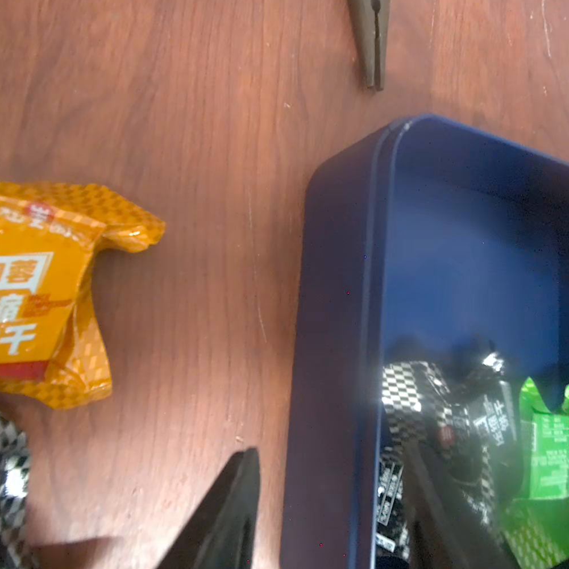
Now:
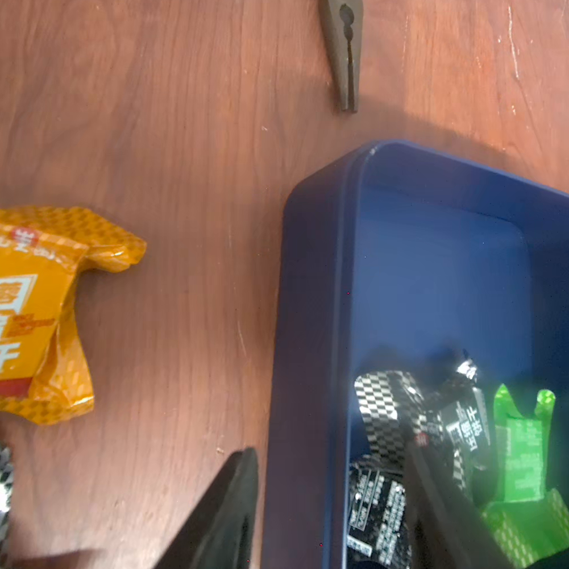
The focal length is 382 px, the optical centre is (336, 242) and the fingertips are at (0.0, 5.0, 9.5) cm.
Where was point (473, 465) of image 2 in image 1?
[498, 461]
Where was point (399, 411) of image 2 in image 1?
[423, 403]
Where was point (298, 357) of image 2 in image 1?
[322, 345]
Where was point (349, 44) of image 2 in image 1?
[376, 16]
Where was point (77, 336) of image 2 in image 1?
[94, 318]
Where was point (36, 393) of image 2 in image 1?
[52, 377]
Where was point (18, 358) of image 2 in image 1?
[34, 340]
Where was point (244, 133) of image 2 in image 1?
[266, 110]
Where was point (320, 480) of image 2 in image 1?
[346, 470]
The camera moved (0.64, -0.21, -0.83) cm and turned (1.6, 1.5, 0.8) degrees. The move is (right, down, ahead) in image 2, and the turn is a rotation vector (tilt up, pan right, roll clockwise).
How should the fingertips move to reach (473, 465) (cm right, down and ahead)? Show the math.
In image 1: (498, 461)
Lens distortion: small
Corrected for the turn = (498, 461) rotated by (-1.6, -1.5, -0.8) degrees = (492, 471)
Disparity in x = 492 − 473 = 19 px
Pixels from centre = 492 − 336 = 156 px
Depth = (focal length × move right − pixels from centre × move ahead) / disparity = (382 × 0.64 − 156 × (-0.83)) / 19 = (244.48 − (-129.48)) / 19 = 373.96 / 19 = 19.7 cm
Right of the camera ≈ 7.1 cm
Down from the camera ≈ 10.8 cm
From the fingertips = (right, down, depth) − fingertips = (7.1, 10.8, 19.7) − (0.0, 5.0, 9.5) = (7.1, 5.8, 10.2) cm
Between the fingers? no
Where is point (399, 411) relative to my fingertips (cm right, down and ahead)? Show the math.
In image 1: (423, 403)
Lens distortion: small
Corrected for the turn = (423, 403) rotated by (-1.6, -1.5, -0.8) degrees = (416, 414)
Disparity in x = 416 − 399 = 17 px
Pixels from centre = 416 − 336 = 80 px
Depth = (focal length × move right − pixels from centre × move ahead) / disparity = (382 × 0.64 − 80 × (-0.83)) / 17 = (244.48 − (-66.4)) / 17 = 310.88 / 17 = 18.3 cm
Right of the camera ≈ 3.0 cm
Down from the camera ≈ 7.5 cm
From the fingertips = (right, down, depth) − fingertips = (3.0, 7.5, 18.3) − (0.0, 5.0, 9.5) = (3.0, 2.5, 8.8) cm
Between the fingers? no
